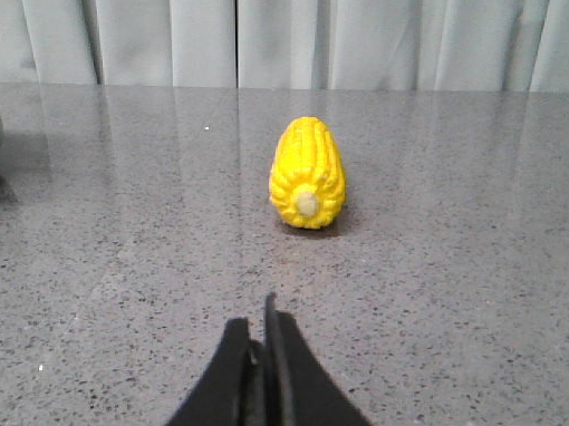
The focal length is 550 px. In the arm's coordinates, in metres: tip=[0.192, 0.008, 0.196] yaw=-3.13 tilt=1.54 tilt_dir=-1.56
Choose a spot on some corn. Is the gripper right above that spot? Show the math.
Corn: pixel (308, 173)
Spot straight below the gripper: below the image
Offset right in the image ≈ 0.030 m
Offset up in the image ≈ 0.225 m
Image right, in the arm's axes = (cos(yaw), sin(yaw)) = (cos(-3.13), sin(-3.13)) = (-1.000, -0.012)
Image up, in the arm's axes = (-sin(yaw), cos(yaw)) = (0.012, -1.000)
Move = offset right × image right + offset up × image up = 0.030 × (-1.000, -0.012) + 0.225 × (0.012, -1.000) = (-0.027, -0.225) m
Goal = tip + move = (0.192, 0.008) + (-0.027, -0.225) = (0.165, -0.217) m
Length of the move = √((-0.027)² + (-0.225)²) = 0.227 m
Lined up (within 0.02 m)? 0.227 ≥ 0.02, so no
